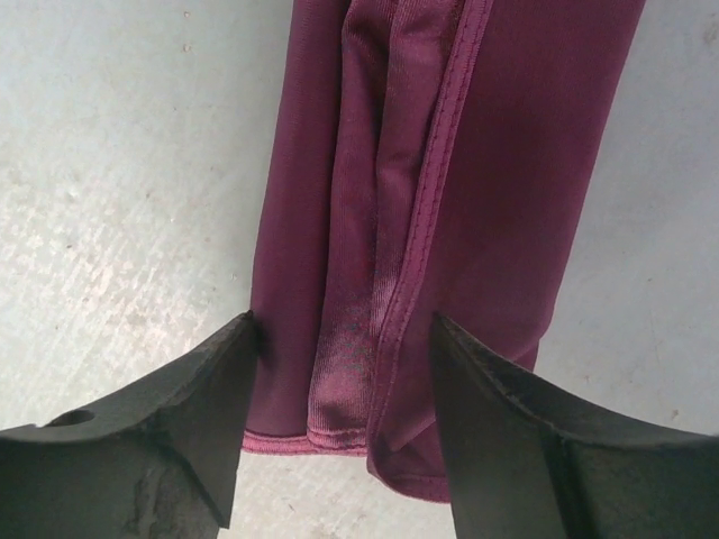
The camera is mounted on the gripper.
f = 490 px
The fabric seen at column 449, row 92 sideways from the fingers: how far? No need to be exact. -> 26 mm to the right
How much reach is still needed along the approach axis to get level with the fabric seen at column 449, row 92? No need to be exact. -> 25 mm
